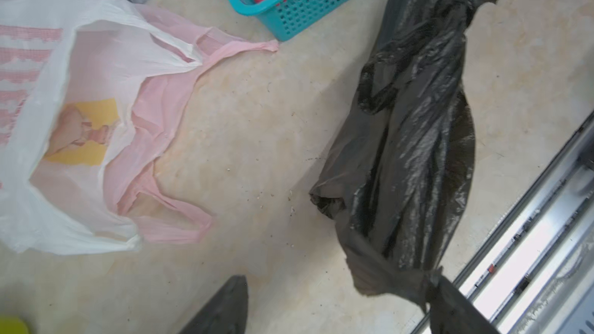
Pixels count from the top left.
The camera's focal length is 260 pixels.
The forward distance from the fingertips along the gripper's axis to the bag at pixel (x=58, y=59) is 22.3 centimeters.
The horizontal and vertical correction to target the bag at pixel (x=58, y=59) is 29.5 centimeters to the left and 3.1 centimeters up.
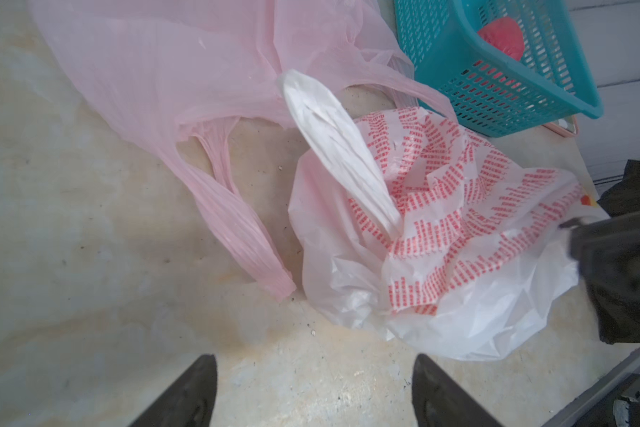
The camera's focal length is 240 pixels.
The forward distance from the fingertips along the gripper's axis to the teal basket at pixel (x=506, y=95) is 24.2 centimeters.
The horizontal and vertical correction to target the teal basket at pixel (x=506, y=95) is 22.9 centimeters to the right and 8.7 centimeters up.
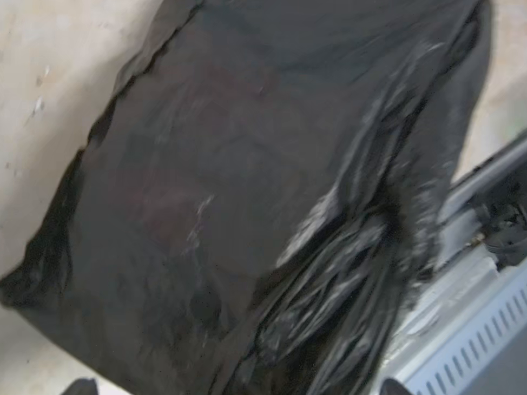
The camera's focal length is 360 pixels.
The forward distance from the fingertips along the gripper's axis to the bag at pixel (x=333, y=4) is 17.0 centimeters.
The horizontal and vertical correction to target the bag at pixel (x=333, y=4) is 6.5 centimeters to the right and 7.8 centimeters up.
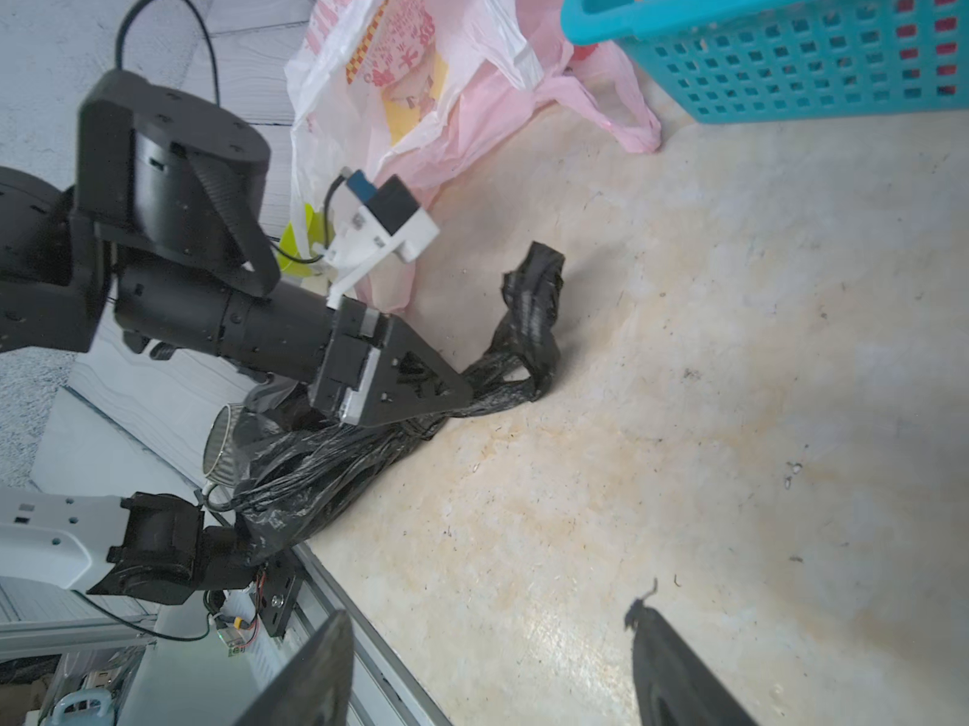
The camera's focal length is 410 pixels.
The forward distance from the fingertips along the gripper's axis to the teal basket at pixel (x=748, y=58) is 16.0 centimeters.
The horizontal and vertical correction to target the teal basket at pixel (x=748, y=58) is 11.0 centimeters to the right and 12.7 centimeters up.
